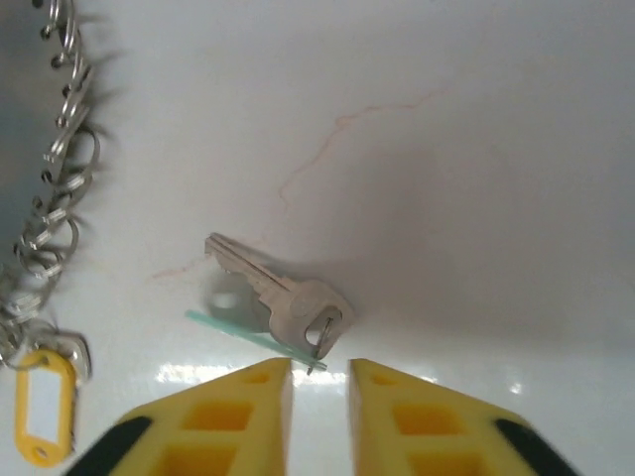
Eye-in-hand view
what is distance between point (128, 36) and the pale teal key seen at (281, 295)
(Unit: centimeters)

9.7 centimeters

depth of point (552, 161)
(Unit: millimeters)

109 millimeters

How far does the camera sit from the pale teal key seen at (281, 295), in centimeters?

12.7 centimeters

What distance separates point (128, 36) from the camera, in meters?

0.125 meters

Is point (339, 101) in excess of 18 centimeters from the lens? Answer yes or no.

no

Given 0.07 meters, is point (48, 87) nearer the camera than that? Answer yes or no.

no

